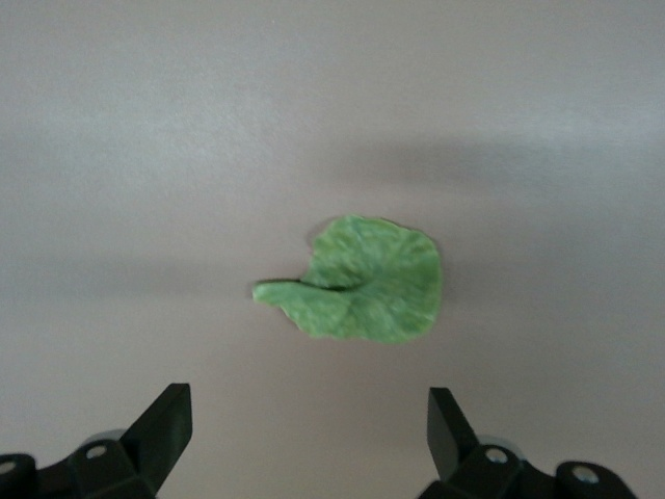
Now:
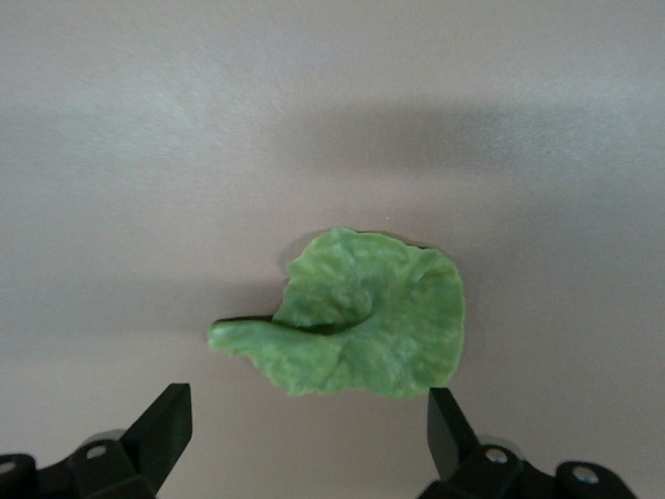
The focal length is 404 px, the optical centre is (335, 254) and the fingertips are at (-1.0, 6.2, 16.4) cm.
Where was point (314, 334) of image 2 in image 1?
[331, 291]
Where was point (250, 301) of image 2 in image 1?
[283, 268]
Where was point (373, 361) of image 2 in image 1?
[373, 314]
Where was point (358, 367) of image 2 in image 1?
[362, 319]
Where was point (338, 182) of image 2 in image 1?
[351, 181]
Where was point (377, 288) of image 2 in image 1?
[377, 259]
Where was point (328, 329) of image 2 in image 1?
[341, 288]
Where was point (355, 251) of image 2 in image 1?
[362, 231]
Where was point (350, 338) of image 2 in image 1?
[357, 295]
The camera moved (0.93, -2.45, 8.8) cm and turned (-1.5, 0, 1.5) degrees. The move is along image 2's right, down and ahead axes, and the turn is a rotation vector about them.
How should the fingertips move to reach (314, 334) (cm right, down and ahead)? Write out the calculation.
In image 1: (331, 291)
Lens distortion: small
Corrected for the turn = (331, 291) rotated by (1.5, 0, -1.5) degrees = (332, 280)
Parallax in y = 280 − 334 = -54 px
Pixels from centre = 280 − 254 = 26 px
Depth = (focal length × move down − pixels from centre × move ahead) ÷ parallax = (404 × (-2.45) − 26 × 8.8) ÷ (-54) = (-989.8 − 228.8) ÷ (-54) = -1218.6 ÷ (-54) = 22.6 cm
Right of the camera = (x − centre x) × depth ÷ focal length = (314 − 335) × 22.6 ÷ 404 = -1.2 cm
Down from the camera = (y − centre y) × depth ÷ focal length = (334 − 254) × 22.6 ÷ 404 = 4.5 cm
Offset = (right, down, depth) − fingertips = (-1.2, 4.5, 22.6) − (-1.0, 6.2, 16.4) = (-0.2, -1.7, 6.2) cm
Between the fingers? no
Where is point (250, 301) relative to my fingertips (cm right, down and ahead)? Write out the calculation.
In image 1: (283, 268)
Lens distortion: small
Corrected for the turn = (283, 268) rotated by (1.5, 0, -1.5) degrees = (283, 259)
Parallax in y = 259 − 301 = -42 px
Pixels from centre = 259 − 254 = 5 px
Depth = (focal length × move down − pixels from centre × move ahead) ÷ parallax = (404 × (-2.45) − 5 × 8.8) ÷ (-42) = (-989.8 − 44) ÷ (-42) = -1033.8 ÷ (-42) = 24.6 cm
Right of the camera = (x − centre x) × depth ÷ focal length = (250 − 335) × 24.6 ÷ 404 = -5.2 cm
Down from the camera = (y − centre y) × depth ÷ focal length = (301 − 254) × 24.6 ÷ 404 = 2.9 cm
Offset = (right, down, depth) − fingertips = (-5.2, 2.9, 24.6) − (-1.0, 6.2, 16.4) = (-4.2, -3.3, 8.2) cm
Between the fingers? no
